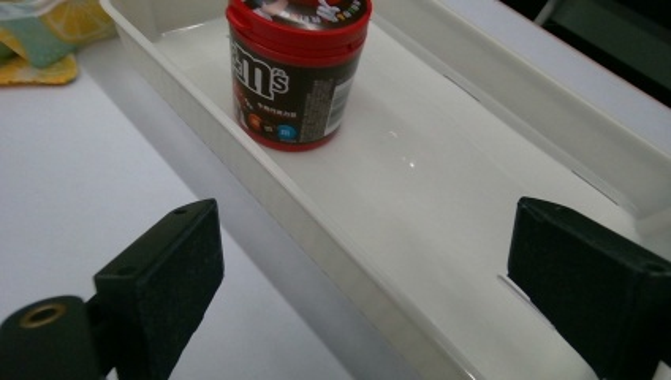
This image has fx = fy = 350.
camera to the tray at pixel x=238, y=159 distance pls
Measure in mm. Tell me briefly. The depth of the tray at pixel x=238, y=159 is 164 millimetres.
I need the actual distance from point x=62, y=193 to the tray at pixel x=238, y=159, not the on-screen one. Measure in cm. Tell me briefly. Measured in 3D, the distance from point x=62, y=193 to the tray at pixel x=238, y=159 is 8 centimetres.
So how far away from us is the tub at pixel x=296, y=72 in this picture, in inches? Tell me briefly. The tub at pixel x=296, y=72 has a depth from the camera of 6 inches.
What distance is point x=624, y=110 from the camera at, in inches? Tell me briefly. From where the picture was taken, point x=624, y=110 is about 12 inches away.
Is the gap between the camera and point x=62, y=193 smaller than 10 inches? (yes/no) yes
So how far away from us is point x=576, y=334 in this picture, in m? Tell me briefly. The depth of point x=576, y=334 is 0.07 metres.
